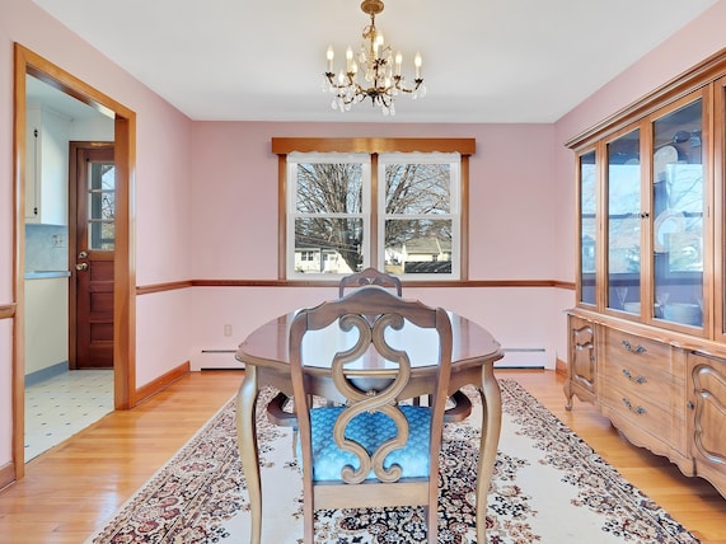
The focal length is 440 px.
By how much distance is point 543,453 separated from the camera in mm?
2360

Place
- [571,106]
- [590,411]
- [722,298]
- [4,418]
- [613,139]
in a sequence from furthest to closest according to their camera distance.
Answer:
[571,106], [590,411], [613,139], [4,418], [722,298]

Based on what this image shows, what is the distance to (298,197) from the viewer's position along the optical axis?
4324mm

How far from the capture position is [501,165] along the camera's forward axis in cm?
421

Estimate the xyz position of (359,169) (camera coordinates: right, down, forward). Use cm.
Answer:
(-3, -99, 430)

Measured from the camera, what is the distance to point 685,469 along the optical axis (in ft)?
6.32

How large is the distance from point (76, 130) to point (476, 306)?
4164 millimetres

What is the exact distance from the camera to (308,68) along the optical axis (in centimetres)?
308

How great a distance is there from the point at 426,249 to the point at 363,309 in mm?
3179

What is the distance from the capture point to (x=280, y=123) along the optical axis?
13.8 ft

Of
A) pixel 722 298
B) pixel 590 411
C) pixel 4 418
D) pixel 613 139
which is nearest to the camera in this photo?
pixel 722 298

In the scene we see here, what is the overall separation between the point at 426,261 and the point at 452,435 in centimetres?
204

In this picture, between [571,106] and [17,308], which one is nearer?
[17,308]

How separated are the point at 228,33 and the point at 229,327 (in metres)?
2.57

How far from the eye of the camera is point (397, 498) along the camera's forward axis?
4.54 ft

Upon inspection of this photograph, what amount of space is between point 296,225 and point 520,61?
2.39 metres

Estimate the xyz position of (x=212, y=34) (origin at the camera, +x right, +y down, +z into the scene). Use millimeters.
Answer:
(-880, -1394, 2629)

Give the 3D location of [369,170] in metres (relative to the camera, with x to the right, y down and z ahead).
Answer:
(0.06, -0.97, 4.25)

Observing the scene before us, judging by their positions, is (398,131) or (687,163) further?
(398,131)

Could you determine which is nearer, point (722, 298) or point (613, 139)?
point (722, 298)

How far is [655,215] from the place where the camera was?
225cm

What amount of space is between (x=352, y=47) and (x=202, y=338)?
9.60ft

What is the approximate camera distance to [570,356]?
9.92 ft
